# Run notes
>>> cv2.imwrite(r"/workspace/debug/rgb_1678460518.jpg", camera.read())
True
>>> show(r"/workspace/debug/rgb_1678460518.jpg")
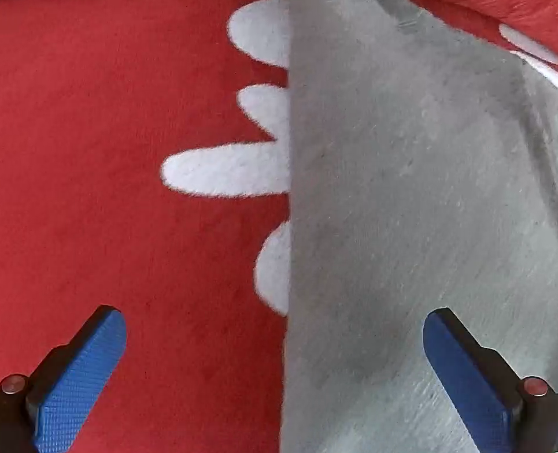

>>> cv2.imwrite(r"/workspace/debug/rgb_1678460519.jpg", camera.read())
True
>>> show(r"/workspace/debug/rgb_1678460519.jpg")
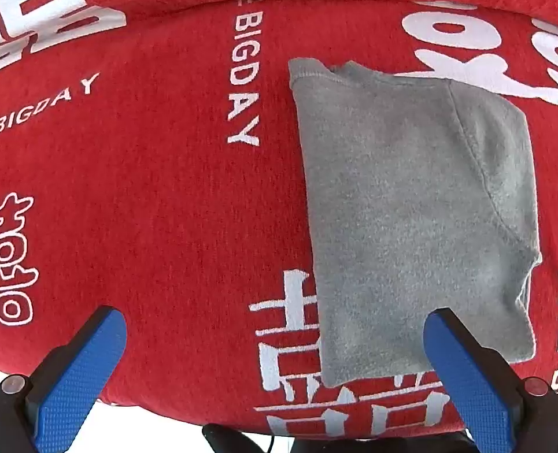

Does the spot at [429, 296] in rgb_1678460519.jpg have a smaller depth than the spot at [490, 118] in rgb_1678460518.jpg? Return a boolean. false
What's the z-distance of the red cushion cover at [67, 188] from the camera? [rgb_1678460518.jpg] about 16.0 cm
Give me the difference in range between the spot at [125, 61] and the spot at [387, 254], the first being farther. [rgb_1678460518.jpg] about 3.9 cm
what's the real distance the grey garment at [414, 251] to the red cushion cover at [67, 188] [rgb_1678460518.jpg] about 16.5 cm
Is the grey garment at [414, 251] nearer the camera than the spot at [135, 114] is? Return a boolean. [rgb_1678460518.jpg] true
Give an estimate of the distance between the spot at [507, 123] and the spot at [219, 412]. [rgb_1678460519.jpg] about 42.1 cm
